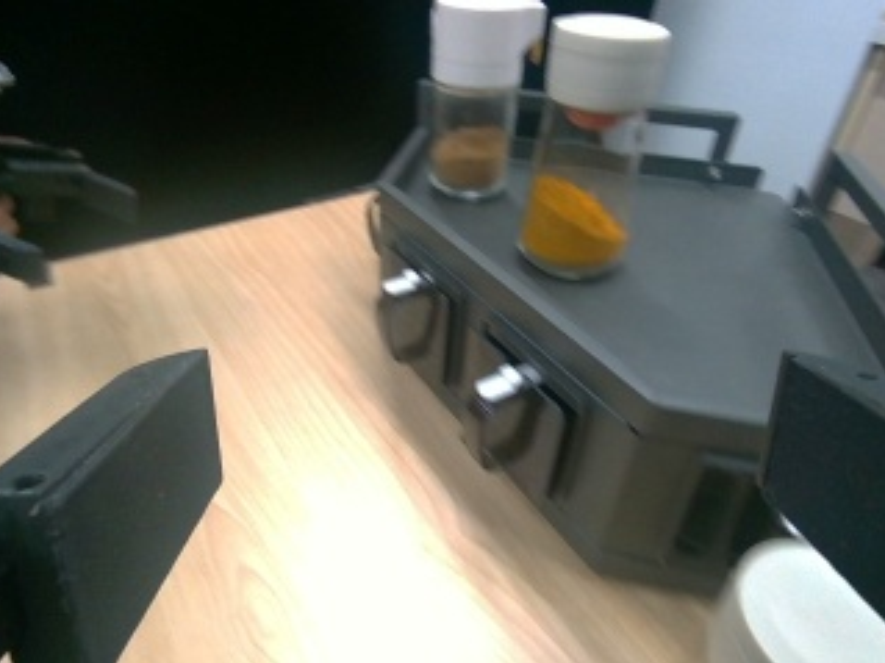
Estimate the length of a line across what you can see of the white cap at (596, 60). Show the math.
Real size ≈ 5.8 cm
Opposite edges: (550, 54), (660, 70)
Size in pixels = √((660 - 550)² + (70 - 54)²) = 111 px
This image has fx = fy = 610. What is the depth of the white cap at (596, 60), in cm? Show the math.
Distance = focal length · real size / size in pixels = 610 · 5.8 / 111 = 31.9 cm
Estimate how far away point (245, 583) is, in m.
0.364
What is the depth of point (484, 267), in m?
0.373
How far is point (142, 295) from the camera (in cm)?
61.9
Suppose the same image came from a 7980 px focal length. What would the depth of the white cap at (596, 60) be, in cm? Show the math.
Distance = focal length · real size / size in pixels = 7980 · 5.8 / 111 = 417.0 cm
